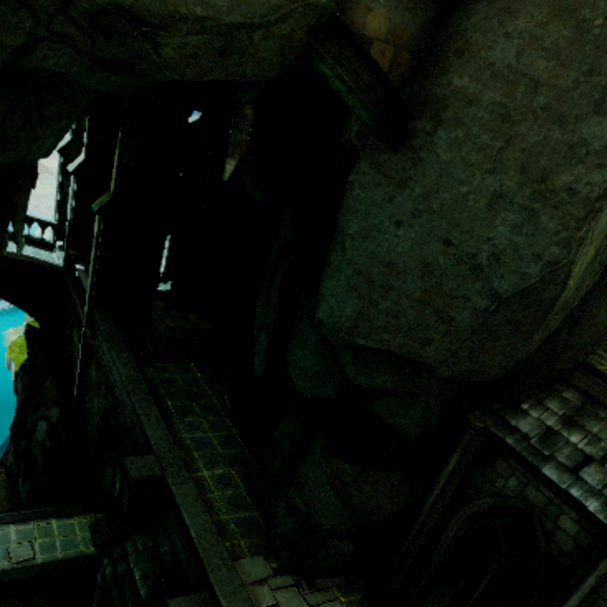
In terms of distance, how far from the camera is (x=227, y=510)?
562 inches

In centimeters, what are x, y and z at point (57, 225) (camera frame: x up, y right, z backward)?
(421, -1371, -2848)

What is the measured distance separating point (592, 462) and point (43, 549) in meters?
18.6

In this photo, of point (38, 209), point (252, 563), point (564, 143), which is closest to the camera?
point (564, 143)

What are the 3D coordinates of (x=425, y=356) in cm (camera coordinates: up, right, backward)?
(-99, 209, -960)

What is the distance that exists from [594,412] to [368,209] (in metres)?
5.74

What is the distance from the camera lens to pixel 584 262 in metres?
8.43

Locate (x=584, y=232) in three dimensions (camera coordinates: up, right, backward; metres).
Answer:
(0.88, 3.69, -7.75)

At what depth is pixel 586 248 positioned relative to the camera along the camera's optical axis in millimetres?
8023

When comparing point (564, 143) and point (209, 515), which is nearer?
point (564, 143)

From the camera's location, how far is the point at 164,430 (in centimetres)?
1546

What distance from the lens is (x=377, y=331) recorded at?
9.72 meters

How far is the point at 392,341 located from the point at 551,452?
3664 millimetres

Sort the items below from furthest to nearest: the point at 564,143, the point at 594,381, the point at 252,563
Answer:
the point at 252,563 → the point at 594,381 → the point at 564,143

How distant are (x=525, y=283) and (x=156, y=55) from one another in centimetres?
585

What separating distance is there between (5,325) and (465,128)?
46.0m

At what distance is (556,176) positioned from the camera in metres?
7.69

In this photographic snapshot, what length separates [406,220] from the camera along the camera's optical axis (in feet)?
28.9

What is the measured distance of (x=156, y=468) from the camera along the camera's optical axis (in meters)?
13.9

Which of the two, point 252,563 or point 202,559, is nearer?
point 202,559

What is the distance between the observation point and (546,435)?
1041cm

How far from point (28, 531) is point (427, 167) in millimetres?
19776

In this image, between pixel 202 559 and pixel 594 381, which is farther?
pixel 202 559
